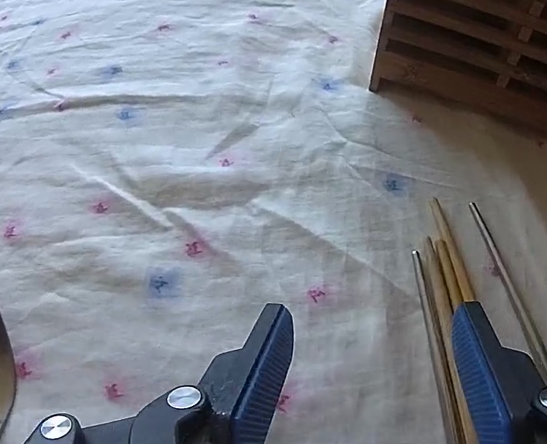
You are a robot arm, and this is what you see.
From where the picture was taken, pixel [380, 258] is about 0.18 metres away.
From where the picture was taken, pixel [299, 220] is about 0.19 metres away.
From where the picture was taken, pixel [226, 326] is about 0.16 metres away.
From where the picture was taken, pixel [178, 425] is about 0.08 metres away.
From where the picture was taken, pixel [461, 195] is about 0.20 metres away.
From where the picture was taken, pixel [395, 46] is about 0.22 metres away.
